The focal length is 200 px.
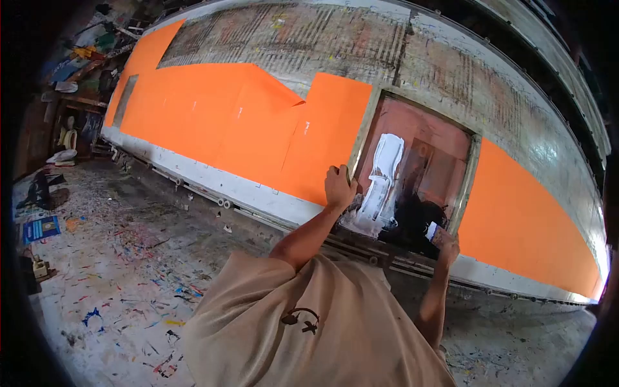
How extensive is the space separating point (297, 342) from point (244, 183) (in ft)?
2.088

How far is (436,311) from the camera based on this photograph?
375 millimetres

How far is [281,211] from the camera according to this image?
690mm

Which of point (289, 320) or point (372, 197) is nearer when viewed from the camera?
point (289, 320)

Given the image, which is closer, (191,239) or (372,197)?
(372,197)

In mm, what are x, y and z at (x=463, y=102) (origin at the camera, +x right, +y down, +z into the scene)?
(586, -386, 556)

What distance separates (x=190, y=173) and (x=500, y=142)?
1.367m

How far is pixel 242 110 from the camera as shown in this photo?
688mm

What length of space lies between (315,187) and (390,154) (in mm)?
283

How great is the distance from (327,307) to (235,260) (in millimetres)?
167

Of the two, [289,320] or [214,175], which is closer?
[289,320]

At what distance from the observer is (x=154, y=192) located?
4.805 ft

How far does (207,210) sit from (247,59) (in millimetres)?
1258

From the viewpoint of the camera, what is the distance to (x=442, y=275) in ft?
1.463

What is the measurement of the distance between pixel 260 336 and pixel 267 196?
1.890 ft

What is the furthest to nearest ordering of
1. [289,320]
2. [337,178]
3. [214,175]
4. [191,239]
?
[191,239]
[214,175]
[337,178]
[289,320]

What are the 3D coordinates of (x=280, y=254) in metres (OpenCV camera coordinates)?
(-0.069, 0.108, 0.370)

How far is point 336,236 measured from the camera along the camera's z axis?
67.0 centimetres

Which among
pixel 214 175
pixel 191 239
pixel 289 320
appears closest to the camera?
pixel 289 320

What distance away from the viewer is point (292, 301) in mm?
239

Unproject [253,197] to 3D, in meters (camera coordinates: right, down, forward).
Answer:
(-0.231, -0.005, 0.706)

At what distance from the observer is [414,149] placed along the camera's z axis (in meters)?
0.614

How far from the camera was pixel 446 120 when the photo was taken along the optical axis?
1.862ft
